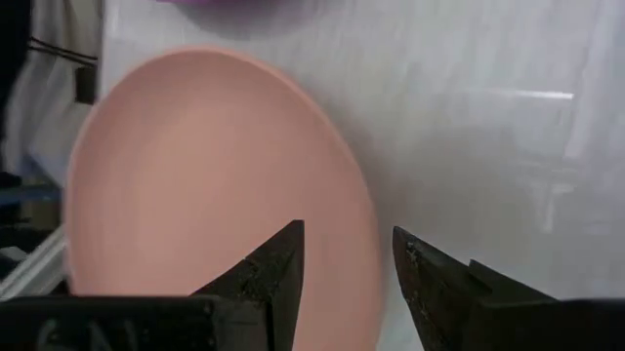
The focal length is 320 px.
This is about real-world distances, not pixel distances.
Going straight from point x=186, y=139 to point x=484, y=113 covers 14 cm.
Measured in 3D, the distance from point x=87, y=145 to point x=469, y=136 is 20 cm.
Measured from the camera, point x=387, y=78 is 12 cm away.
